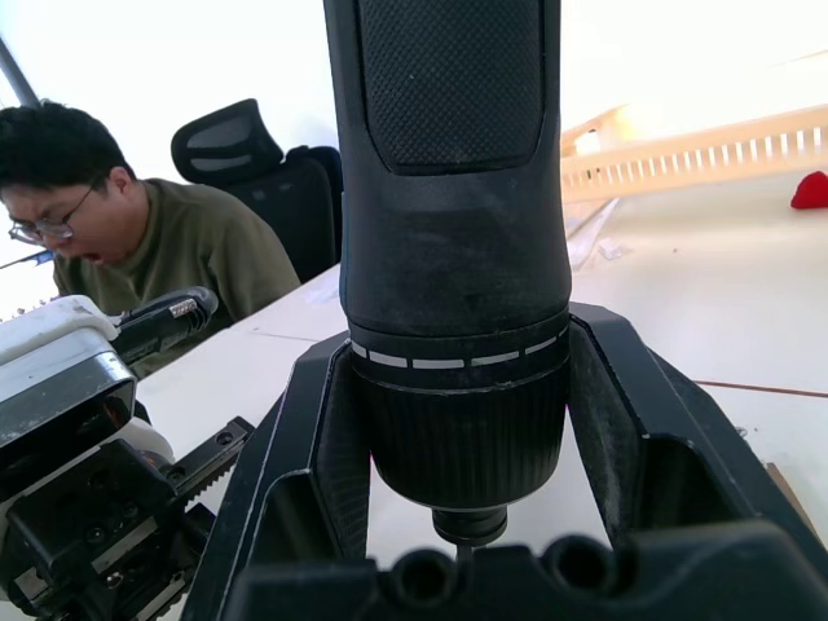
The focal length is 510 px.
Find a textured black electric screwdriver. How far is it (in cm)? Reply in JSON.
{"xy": [456, 271], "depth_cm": 7.1}
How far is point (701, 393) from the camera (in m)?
0.07
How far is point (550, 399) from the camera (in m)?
0.08
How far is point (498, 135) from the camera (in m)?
0.07
